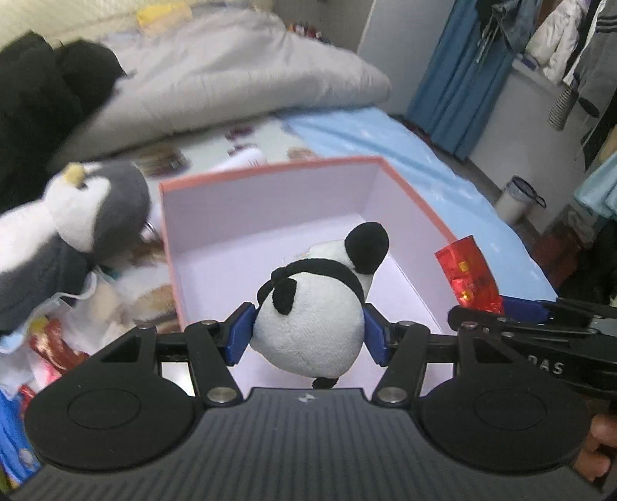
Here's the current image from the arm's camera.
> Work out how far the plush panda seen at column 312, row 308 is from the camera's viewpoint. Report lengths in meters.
0.125 m from the camera.
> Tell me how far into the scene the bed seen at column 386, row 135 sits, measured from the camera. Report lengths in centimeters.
Approximately 72.3 cm.
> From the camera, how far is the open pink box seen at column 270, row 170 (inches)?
Somewhere near 13.3 in.
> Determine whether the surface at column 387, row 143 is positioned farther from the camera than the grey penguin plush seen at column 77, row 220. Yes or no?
yes
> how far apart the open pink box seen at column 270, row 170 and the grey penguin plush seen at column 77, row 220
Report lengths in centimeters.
Best guess: 24.2 cm.
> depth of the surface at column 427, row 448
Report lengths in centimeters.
Somewhere near 4.1 cm.
